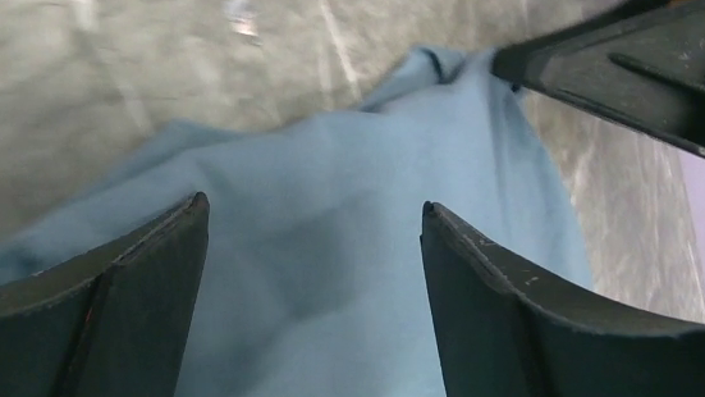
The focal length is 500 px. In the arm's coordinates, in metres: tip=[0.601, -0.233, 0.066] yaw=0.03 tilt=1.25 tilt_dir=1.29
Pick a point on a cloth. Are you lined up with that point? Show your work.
Cloth: at (311, 355)
Going straight down, the gripper lands at: (268, 216)
Error right in the image ≈ 0.019 m
Error up in the image ≈ -0.045 m
Image right, in the arm's axes = (cos(yaw), sin(yaw)) = (cos(0.03), sin(0.03)) = (1.000, 0.030)
Image up, in the arm's axes = (-sin(yaw), cos(yaw)) = (-0.030, 1.000)
Move = error right × image right + error up × image up = 0.019 × (1.000, 0.030) + (-0.045) × (-0.030, 1.000) = (0.020, -0.044) m
Target = tip + move = (0.601, -0.233) + (0.020, -0.044) = (0.621, -0.277) m
Length of the move = √(0.020² + (-0.044)²) = 0.048 m
Lined up (within 0.02 m)? 0.048 ≥ 0.02, so no
